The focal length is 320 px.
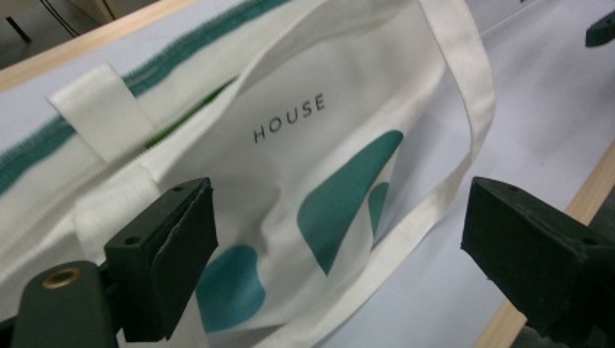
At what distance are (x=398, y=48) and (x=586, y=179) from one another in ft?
0.757

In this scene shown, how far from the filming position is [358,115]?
21.9 centimetres

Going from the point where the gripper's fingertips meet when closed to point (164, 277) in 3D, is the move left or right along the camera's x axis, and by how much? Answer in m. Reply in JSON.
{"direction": "left", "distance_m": 0.041}

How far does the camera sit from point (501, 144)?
1.046ft

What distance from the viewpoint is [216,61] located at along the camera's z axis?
0.148 meters

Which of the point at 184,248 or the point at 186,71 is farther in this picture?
the point at 186,71

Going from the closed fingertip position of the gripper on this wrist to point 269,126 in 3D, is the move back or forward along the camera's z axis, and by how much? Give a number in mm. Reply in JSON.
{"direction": "forward", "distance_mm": 61}

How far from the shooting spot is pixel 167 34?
1.324ft

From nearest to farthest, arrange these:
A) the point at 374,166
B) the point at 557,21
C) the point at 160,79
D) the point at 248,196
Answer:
the point at 160,79 → the point at 248,196 → the point at 374,166 → the point at 557,21

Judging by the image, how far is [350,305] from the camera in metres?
0.238

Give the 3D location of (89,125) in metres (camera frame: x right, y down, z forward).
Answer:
(-0.081, -0.018, 0.116)

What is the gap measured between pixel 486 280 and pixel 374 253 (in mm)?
92

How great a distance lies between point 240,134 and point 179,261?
98mm

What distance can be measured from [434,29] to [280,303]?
17.6cm

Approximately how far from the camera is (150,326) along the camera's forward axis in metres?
0.066

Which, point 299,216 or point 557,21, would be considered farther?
point 557,21

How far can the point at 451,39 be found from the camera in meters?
0.166

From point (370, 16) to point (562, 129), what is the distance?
262mm

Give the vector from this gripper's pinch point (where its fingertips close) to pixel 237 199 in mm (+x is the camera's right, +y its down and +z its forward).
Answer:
(-49, 6, 61)

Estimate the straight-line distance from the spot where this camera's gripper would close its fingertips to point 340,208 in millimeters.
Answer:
70

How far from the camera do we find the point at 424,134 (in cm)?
32.5

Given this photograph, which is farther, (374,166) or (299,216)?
(374,166)

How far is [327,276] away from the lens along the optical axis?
20.1cm

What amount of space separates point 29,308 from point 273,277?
127 millimetres

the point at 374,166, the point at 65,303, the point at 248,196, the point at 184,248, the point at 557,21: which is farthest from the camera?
the point at 557,21

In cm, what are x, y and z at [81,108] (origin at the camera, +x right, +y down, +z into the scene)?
(-8.1, -2.4, 11.2)

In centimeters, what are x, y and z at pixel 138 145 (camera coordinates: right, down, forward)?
(-7.1, -1.2, 13.2)
